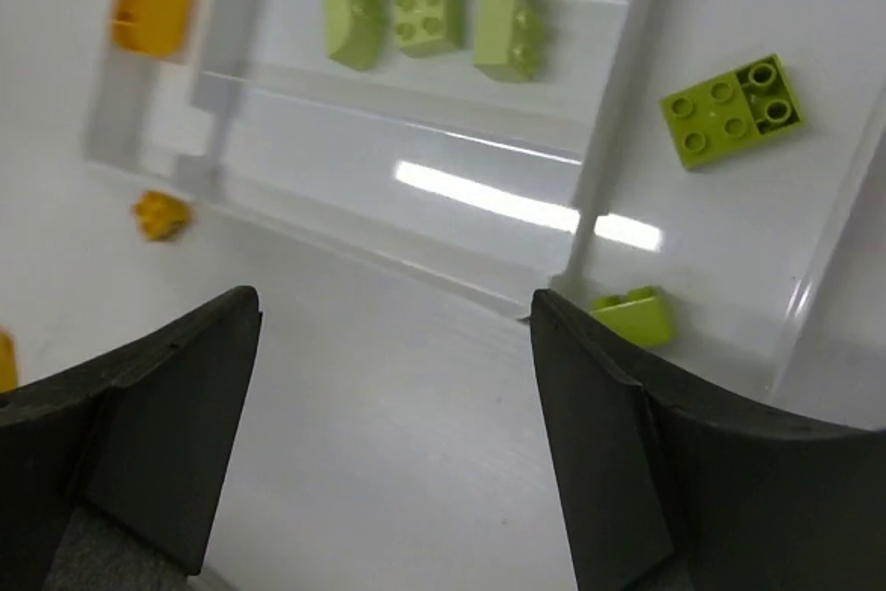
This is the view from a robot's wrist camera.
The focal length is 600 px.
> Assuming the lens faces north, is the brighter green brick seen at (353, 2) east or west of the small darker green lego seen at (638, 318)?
west
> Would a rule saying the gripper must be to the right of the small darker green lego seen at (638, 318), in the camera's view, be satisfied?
no
